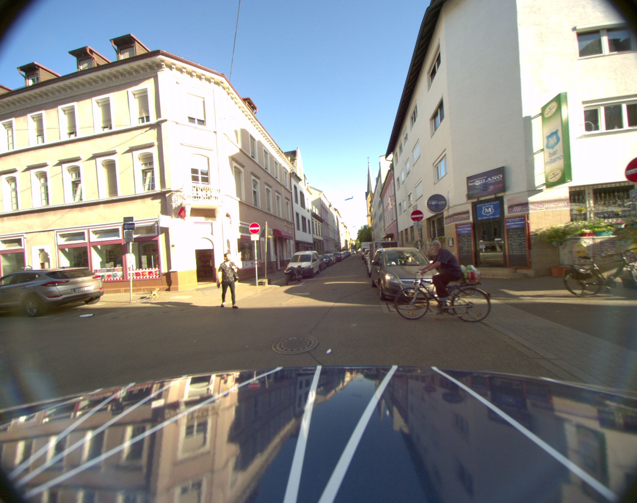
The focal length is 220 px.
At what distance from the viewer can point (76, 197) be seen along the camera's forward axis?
509 inches

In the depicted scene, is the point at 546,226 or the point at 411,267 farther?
the point at 546,226

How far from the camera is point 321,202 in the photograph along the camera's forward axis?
50190 mm

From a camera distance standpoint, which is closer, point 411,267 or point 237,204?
point 411,267

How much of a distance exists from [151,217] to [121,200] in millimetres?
1998

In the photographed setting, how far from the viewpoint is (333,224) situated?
209 ft

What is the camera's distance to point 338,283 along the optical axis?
11.1 m

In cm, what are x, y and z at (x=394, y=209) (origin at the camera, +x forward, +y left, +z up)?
(2876, -962, 574)

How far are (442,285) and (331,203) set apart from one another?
5596cm

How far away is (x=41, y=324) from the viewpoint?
7103 mm

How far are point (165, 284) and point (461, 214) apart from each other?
1487 centimetres

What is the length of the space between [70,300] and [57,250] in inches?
300

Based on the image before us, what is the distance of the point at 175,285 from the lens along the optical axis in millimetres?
11171

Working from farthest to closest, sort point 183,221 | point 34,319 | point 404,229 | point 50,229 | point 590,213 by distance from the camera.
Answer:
point 404,229 → point 50,229 → point 183,221 → point 590,213 → point 34,319

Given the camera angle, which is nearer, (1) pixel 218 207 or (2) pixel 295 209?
(1) pixel 218 207

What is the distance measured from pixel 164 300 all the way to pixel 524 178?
15457 millimetres

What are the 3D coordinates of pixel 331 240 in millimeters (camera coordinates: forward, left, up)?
(57164, -2984, 3469)

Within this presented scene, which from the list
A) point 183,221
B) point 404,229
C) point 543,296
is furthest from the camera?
point 404,229

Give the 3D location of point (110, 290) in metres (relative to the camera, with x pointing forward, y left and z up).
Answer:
(11.97, 11.18, -1.97)

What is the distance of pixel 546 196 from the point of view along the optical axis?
8332 millimetres

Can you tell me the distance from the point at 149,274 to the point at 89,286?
2926mm

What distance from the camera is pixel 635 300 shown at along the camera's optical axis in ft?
17.6

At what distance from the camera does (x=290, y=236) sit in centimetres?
2143
